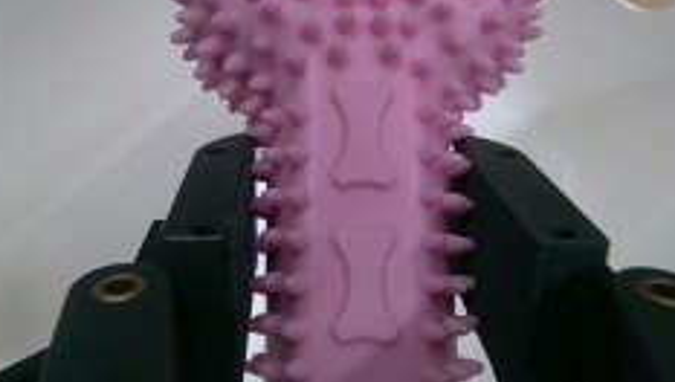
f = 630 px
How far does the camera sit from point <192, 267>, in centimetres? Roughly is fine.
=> around 8 cm
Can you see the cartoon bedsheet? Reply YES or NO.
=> NO
